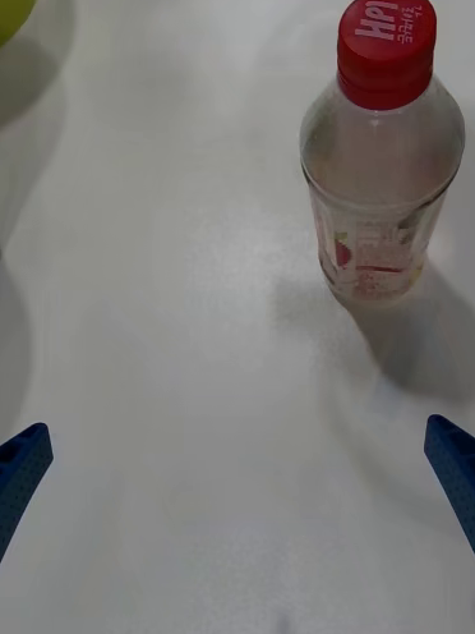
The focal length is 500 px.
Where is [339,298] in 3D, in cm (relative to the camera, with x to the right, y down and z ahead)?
(7.0, -1.3, 34.7)

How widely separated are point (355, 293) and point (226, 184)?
0.14m

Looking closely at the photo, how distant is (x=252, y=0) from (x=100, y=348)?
0.33m

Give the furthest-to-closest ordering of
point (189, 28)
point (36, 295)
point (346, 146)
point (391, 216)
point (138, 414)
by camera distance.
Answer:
point (189, 28) → point (36, 295) → point (138, 414) → point (391, 216) → point (346, 146)

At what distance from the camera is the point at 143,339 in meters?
0.37

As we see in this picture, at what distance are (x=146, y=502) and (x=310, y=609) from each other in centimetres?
12.2

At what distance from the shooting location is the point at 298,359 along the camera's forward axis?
34.3 centimetres

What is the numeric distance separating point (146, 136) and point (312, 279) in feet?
0.62

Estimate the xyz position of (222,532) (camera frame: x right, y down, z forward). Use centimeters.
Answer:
(-0.9, 13.7, 32.7)

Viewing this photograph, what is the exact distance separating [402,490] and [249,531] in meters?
0.10

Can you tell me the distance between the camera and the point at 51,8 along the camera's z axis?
1.563 ft

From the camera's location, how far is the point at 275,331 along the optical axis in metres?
0.35

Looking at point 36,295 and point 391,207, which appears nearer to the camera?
point 391,207

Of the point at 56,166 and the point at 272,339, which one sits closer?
the point at 272,339

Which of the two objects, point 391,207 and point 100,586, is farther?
point 100,586

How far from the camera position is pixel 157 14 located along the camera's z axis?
44.6cm

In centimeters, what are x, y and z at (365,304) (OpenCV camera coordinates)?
(8.7, -0.8, 34.0)

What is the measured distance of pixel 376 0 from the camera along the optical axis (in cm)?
15.1

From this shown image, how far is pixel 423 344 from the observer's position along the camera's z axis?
1.072 ft

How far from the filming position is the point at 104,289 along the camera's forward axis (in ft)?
1.27

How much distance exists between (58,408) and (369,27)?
12.70 inches

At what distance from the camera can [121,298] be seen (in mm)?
383

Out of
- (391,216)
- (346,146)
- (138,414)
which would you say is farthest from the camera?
(138,414)
